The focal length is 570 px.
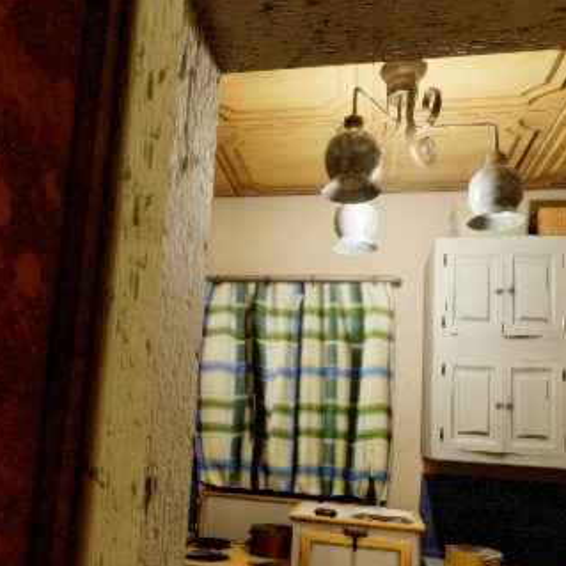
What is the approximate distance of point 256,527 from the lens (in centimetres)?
304

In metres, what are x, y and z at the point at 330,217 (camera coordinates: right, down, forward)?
(0.28, -0.38, 3.64)

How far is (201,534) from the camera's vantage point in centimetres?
316

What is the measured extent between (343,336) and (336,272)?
411 mm

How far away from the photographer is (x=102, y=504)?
74 cm

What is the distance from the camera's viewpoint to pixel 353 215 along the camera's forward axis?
8.43 feet

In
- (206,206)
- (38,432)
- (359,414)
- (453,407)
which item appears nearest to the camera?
(38,432)

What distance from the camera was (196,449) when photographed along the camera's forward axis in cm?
329

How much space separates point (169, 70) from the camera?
900 mm

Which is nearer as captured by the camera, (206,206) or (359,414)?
(206,206)

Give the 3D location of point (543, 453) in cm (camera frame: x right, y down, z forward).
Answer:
(121, 81, 266)

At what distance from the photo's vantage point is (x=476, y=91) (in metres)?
2.60

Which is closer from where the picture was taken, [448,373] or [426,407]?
[448,373]

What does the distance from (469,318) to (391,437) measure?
812 mm

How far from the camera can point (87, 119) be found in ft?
2.62

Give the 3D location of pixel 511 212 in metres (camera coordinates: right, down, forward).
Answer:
(0.82, -0.24, 2.16)

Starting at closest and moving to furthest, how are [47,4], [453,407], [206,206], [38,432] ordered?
[38,432], [47,4], [206,206], [453,407]

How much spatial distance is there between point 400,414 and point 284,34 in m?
2.61

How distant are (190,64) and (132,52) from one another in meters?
0.09

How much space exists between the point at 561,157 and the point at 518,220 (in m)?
1.08

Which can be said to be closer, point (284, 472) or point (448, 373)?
point (448, 373)

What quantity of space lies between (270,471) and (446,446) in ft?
3.28

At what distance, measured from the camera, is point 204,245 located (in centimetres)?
104
